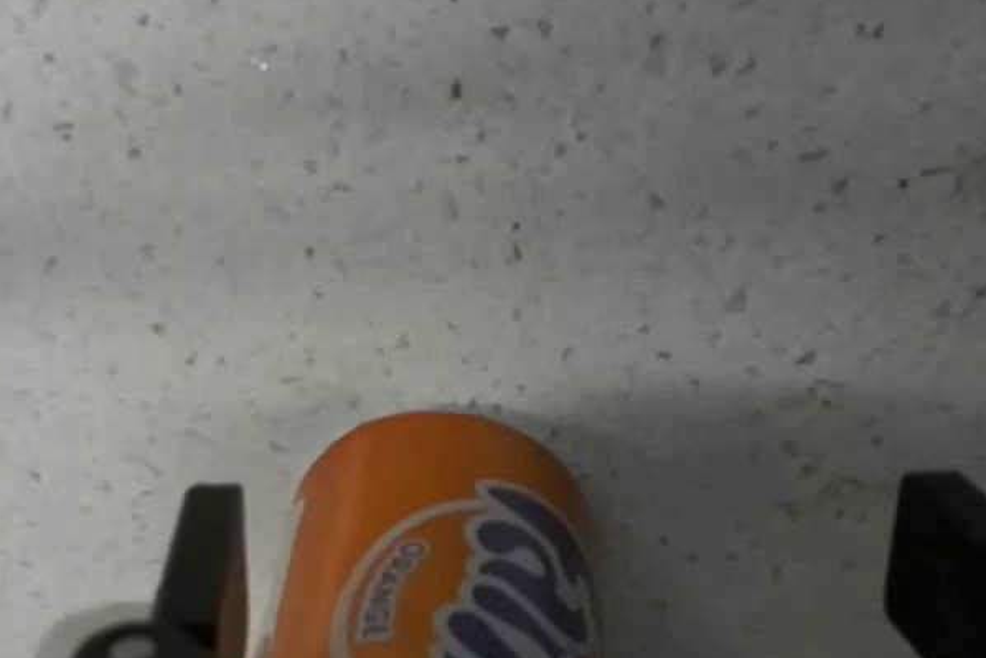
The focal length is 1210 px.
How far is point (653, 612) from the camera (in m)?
0.228
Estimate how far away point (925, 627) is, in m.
0.152
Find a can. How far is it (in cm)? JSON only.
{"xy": [436, 620], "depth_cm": 16.3}
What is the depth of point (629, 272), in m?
0.192
